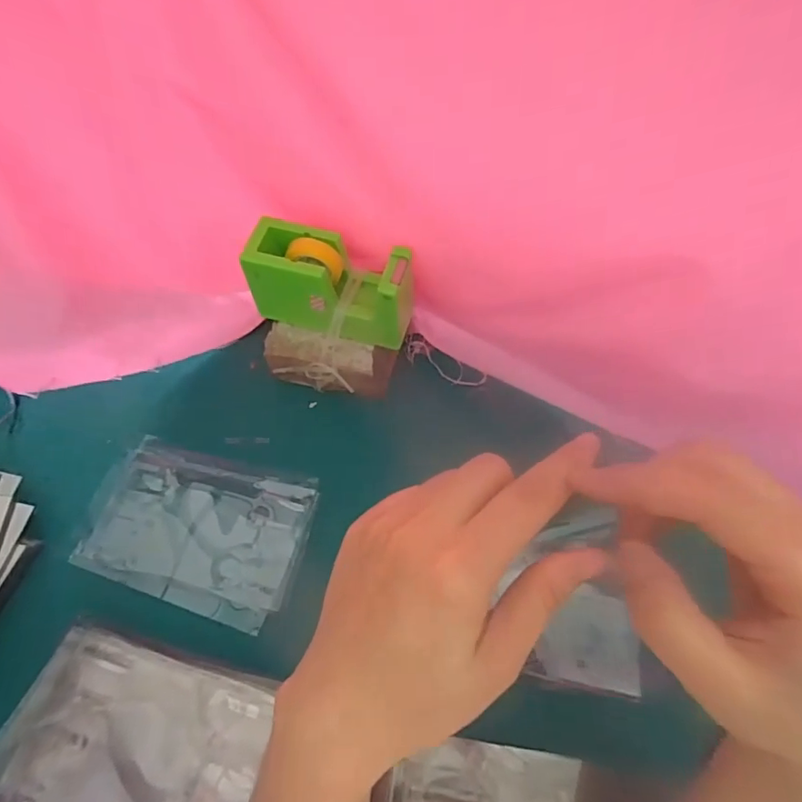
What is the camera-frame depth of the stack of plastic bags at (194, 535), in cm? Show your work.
Edges: (98, 489), (296, 566)
Actual span parallel to the image plane ≈ 17.2 cm
Span in the image = √((296 - 98)² + (566 - 489)²) = 212 px
Focal length ≈ 510 px
Distance = focal length × actual span / span in the image = 510 × 17.2 / 212 = 41.4 cm
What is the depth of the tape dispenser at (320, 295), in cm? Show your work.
Edges: (239, 261), (412, 299)
Actual span parallel to the image plane ≈ 14.5 cm
Span in the image = √((412 - 239)² + (299 - 261)²) = 177 px
Distance = focal length × actual span / span in the image = 510 × 14.5 / 177 = 41.8 cm
